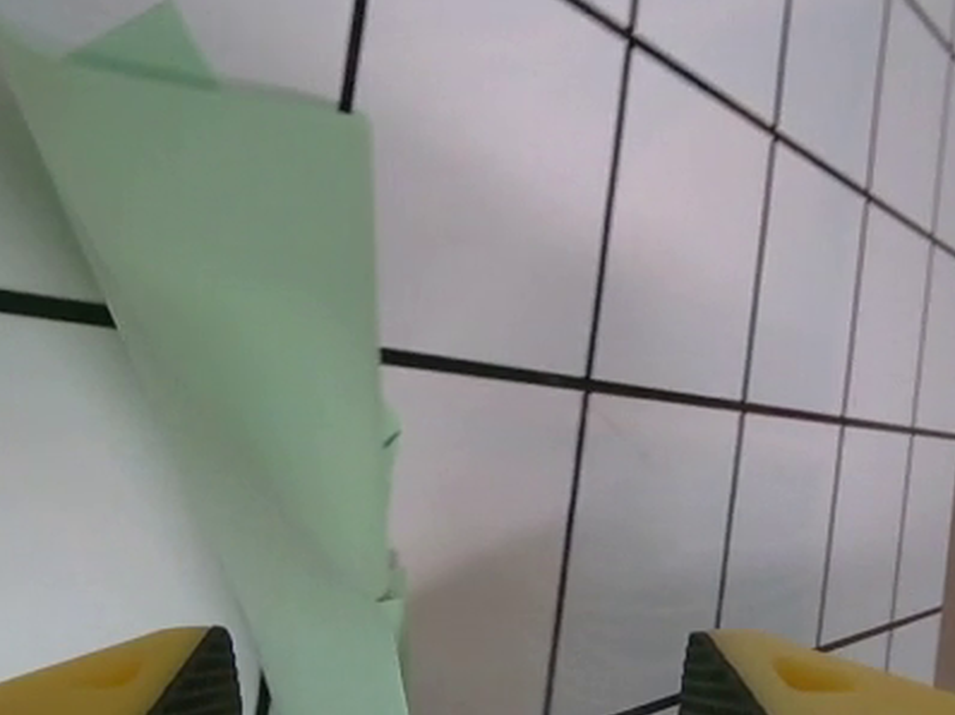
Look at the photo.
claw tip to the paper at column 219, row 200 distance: 0.108 m
